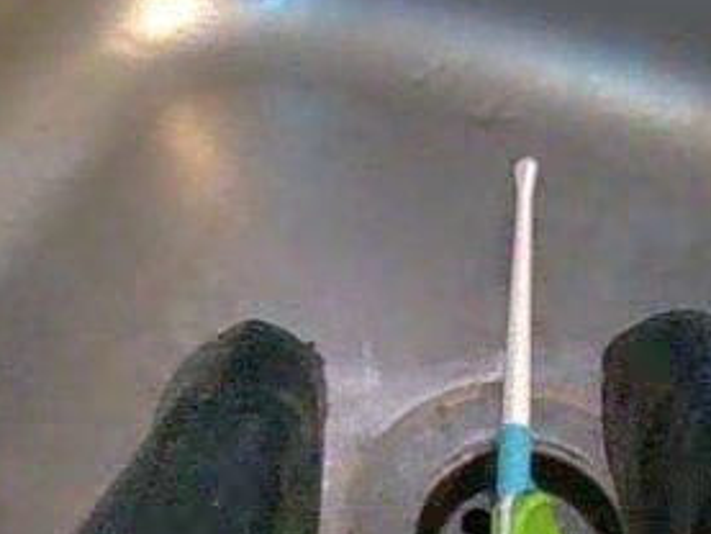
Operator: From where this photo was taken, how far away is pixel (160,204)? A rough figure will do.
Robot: about 29 centimeters
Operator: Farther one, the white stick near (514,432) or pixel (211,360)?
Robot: the white stick near (514,432)
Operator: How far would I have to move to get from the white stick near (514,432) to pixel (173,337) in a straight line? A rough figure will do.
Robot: about 9 centimeters
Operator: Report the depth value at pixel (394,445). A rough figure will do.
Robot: about 25 centimeters
